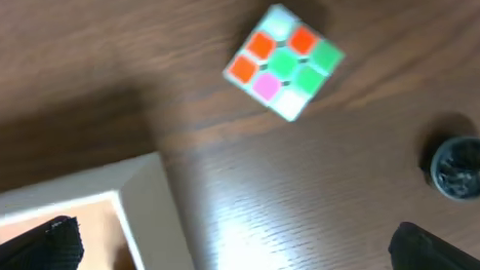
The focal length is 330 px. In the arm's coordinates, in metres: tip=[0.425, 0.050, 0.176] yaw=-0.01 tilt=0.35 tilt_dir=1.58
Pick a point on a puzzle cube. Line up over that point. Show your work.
Puzzle cube: pixel (286, 60)
Spot straight below the gripper: (234, 148)
Gap right in the image ≈ 0.033 m
Gap up in the image ≈ 0.067 m
Image right, in the arm's axes = (cos(yaw), sin(yaw)) = (cos(-0.01), sin(-0.01)) = (1.000, -0.010)
Image up, in the arm's axes = (-sin(yaw), cos(yaw)) = (0.010, 1.000)
Move = gap right × image right + gap up × image up = 0.033 × (1.000, -0.010) + 0.067 × (0.010, 1.000) = (0.034, 0.067) m
Goal = tip + move = (0.425, 0.050) + (0.034, 0.067) = (0.459, 0.117) m
Distance to move = √(0.034² + 0.067²) = 0.075 m
Lined up to begin with (within 0.02 m)? 0.075 ≥ 0.02, so no
